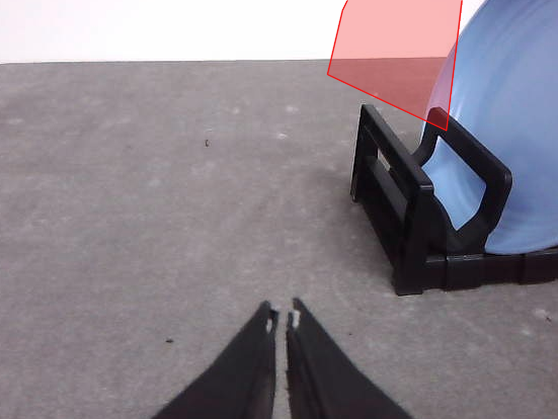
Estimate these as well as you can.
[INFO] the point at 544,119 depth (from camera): 30 centimetres.
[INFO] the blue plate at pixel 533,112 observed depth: 31 centimetres.
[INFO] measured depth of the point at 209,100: 56 centimetres.
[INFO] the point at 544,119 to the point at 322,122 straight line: 24 centimetres.
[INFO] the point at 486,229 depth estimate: 27 centimetres.
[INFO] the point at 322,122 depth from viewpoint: 51 centimetres.
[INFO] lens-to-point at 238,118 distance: 51 centimetres.
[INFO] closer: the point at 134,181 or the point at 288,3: The point at 134,181.
